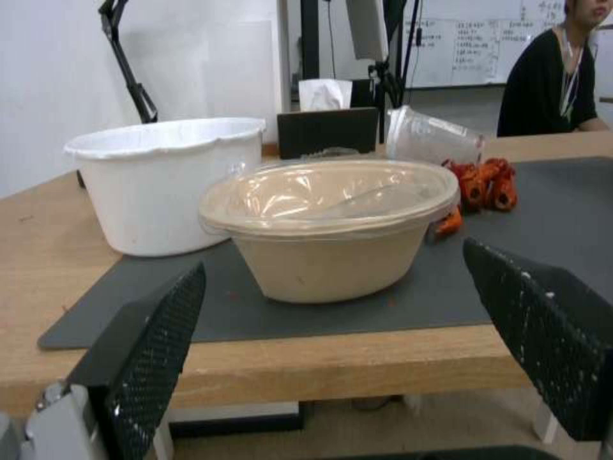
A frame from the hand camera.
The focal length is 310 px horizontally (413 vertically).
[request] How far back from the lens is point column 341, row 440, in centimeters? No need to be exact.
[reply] About 106 cm
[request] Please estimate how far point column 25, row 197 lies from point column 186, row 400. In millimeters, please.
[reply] About 569 mm
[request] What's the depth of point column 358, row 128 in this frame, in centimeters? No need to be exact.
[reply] About 70 cm
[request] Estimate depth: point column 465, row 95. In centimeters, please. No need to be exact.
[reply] About 264 cm
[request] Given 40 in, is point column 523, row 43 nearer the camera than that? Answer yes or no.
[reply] No
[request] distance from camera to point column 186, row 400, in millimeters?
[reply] About 203 mm
